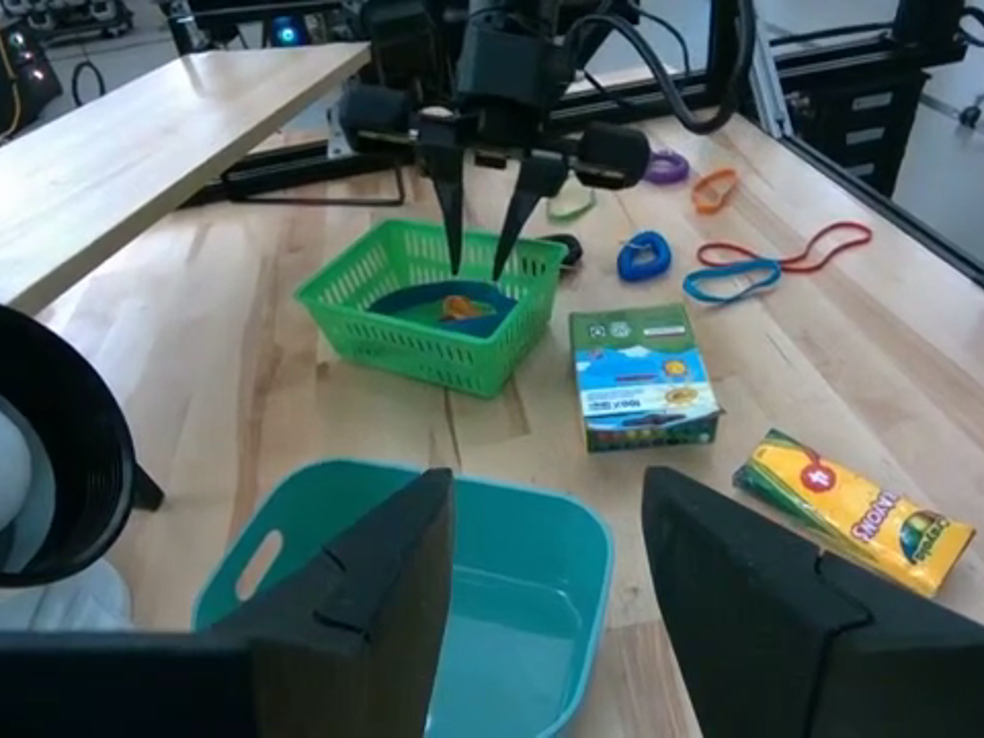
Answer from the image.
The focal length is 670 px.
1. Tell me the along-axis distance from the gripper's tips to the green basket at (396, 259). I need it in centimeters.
40.7 centimeters
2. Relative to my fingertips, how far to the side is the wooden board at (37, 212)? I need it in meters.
Left by 0.264 meters
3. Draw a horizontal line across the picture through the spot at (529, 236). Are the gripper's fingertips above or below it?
Below
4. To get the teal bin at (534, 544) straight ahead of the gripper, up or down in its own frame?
Down
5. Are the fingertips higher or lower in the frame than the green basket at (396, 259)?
Lower
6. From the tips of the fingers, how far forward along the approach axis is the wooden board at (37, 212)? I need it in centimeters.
27.8 centimeters
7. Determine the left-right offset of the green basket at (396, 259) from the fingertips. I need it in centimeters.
Left by 8.4 centimeters
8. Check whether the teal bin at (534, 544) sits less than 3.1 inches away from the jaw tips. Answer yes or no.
No
